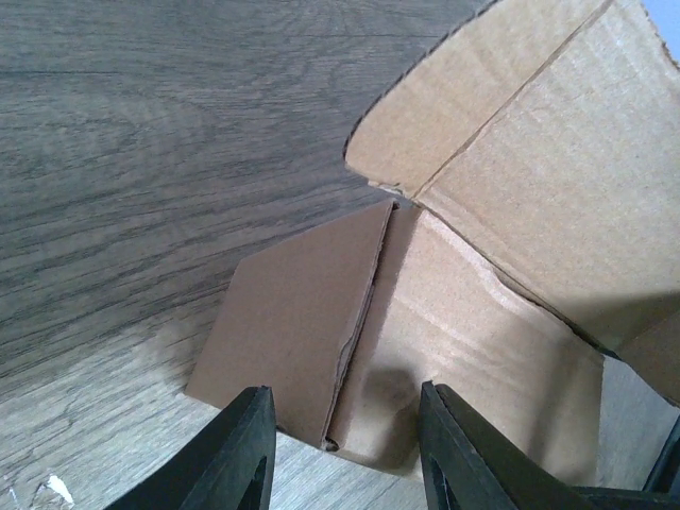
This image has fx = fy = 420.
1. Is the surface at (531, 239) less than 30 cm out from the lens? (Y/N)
Y
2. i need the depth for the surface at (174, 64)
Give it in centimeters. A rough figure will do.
18
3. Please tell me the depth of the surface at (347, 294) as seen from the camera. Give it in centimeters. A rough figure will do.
10
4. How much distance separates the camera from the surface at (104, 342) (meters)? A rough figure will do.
0.15
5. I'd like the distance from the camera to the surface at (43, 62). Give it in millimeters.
152
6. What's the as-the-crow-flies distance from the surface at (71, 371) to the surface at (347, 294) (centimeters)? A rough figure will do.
11
